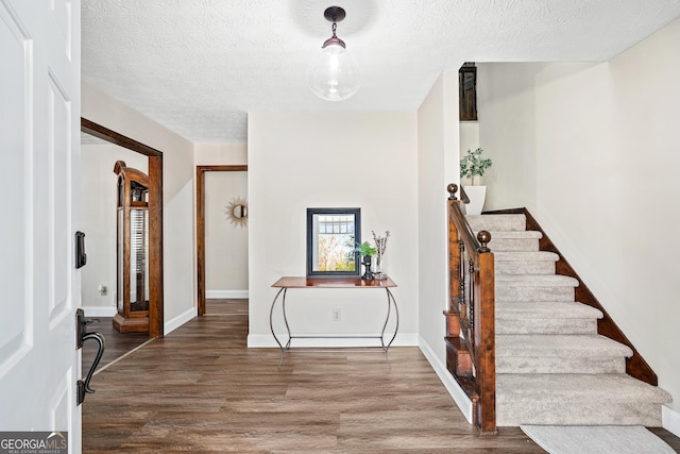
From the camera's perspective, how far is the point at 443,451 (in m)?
2.15

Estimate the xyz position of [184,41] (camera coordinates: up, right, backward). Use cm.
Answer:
(121, -102, -254)

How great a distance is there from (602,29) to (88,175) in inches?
246

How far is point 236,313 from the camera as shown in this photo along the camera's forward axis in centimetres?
577

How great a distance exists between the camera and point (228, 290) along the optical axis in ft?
23.1

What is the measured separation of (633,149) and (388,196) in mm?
2132

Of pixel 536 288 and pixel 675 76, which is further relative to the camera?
pixel 536 288

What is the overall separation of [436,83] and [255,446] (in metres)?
3.00

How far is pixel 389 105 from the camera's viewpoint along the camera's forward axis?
156 inches

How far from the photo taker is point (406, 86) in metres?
3.42

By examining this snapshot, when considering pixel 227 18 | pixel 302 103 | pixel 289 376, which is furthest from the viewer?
pixel 302 103

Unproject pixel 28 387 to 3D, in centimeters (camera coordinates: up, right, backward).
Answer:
(-30, -58, -72)

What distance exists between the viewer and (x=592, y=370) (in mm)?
2766

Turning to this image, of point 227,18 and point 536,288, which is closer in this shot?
point 227,18

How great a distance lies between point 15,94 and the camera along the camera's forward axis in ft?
2.20

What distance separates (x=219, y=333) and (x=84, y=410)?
79.0 inches

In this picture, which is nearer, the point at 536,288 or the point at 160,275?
the point at 536,288

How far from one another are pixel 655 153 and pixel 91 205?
6.54 m

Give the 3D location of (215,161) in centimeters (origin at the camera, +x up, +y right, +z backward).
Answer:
(92, -175, -543)

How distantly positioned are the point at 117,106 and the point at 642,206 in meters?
4.39

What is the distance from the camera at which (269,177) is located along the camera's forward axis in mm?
4145

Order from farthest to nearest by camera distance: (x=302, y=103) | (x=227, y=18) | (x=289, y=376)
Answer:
(x=302, y=103), (x=289, y=376), (x=227, y=18)

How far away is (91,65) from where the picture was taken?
290 cm
